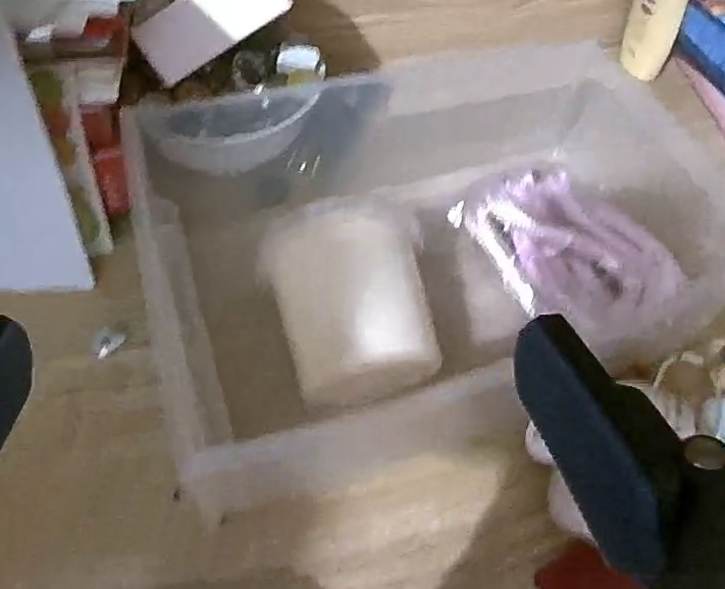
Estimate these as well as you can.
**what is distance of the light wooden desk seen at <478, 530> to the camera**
23.6 centimetres or so.

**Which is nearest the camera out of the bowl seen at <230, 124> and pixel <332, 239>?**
Pixel <332, 239> is in front.

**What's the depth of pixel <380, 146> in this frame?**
31.6 centimetres or so.

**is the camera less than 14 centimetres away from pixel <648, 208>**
no

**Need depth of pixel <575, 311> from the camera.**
Close to 27.2 centimetres.

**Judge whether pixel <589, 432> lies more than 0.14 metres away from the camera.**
no

